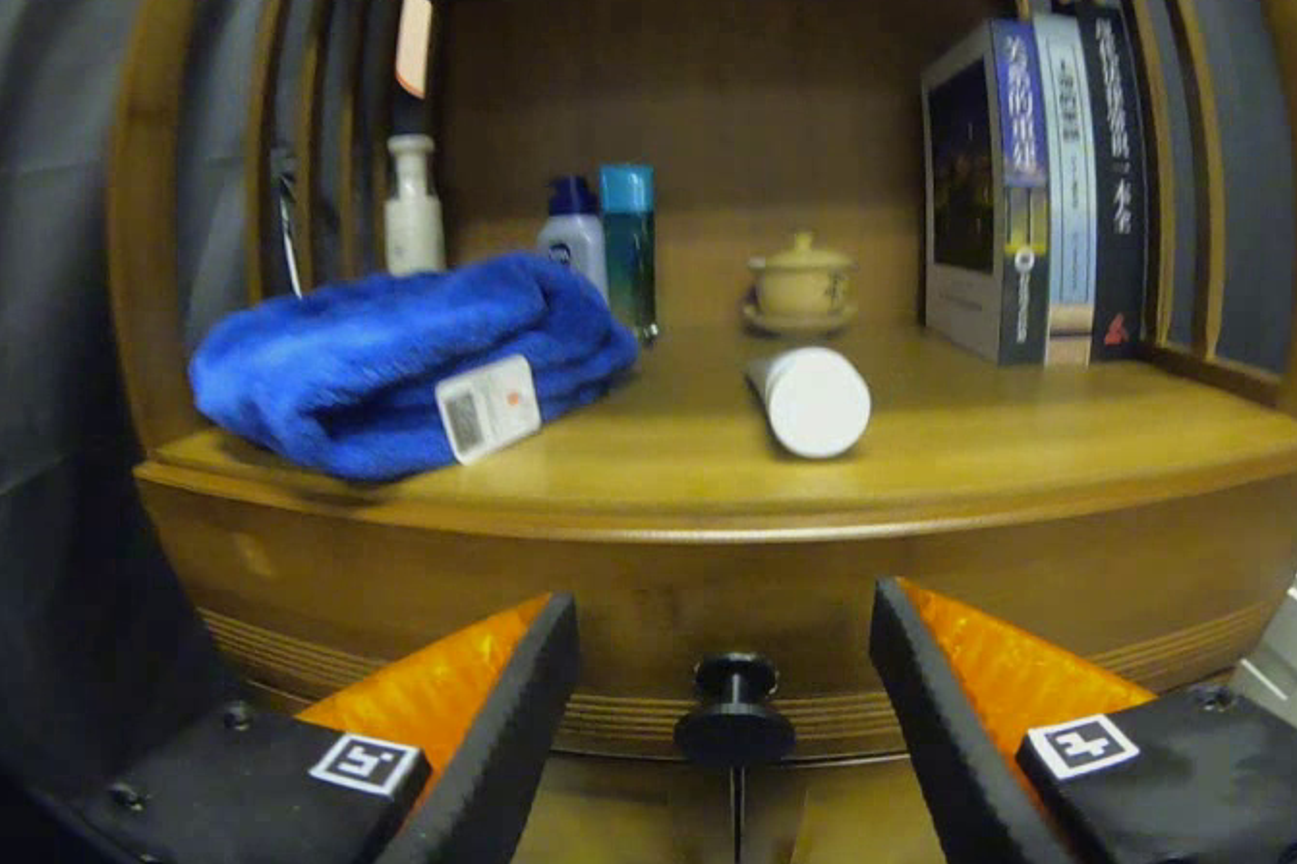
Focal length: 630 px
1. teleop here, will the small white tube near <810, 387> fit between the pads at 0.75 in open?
no
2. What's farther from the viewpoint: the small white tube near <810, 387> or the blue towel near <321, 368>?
small white tube
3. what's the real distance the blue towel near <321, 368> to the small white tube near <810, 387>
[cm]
17.8
